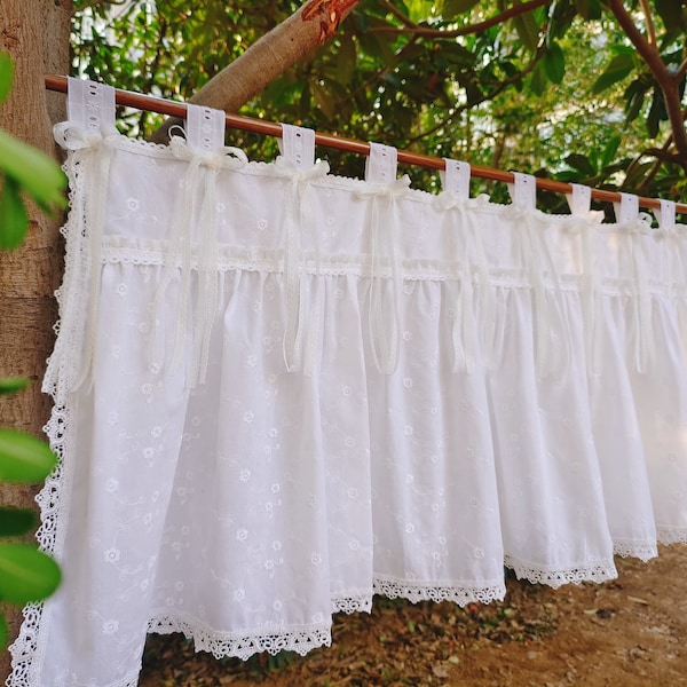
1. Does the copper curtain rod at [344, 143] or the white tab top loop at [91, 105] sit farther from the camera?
The copper curtain rod.
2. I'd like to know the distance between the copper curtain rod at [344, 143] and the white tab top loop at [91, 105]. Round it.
25 centimeters.
